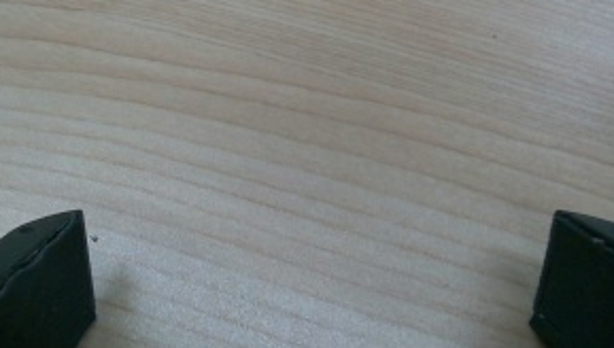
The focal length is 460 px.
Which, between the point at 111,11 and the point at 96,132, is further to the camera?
the point at 111,11

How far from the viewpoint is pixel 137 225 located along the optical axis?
3.94 inches

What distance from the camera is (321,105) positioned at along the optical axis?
0.120m

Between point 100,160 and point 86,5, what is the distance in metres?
0.055

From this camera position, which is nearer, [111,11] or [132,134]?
[132,134]

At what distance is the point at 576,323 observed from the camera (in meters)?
0.077

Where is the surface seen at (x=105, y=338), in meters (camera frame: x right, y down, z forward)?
(-0.040, 0.033, 0.087)

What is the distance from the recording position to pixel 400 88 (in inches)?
4.88

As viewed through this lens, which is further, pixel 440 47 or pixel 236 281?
pixel 440 47

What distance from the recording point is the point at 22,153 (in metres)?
0.107

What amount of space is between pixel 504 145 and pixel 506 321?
0.143 ft

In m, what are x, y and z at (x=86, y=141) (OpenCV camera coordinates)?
(-0.055, -0.008, 0.110)

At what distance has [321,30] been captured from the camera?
5.22 inches

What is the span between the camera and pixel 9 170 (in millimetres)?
105

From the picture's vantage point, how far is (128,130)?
0.113 meters

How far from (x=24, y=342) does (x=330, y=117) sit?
3.23 inches

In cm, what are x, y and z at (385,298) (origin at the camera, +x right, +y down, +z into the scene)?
(1.6, 2.6, 9.5)

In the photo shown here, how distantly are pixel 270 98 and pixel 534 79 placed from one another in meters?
0.070

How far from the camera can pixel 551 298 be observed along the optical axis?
3.25 inches

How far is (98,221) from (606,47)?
14.1cm

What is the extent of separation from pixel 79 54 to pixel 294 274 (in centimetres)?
8.5
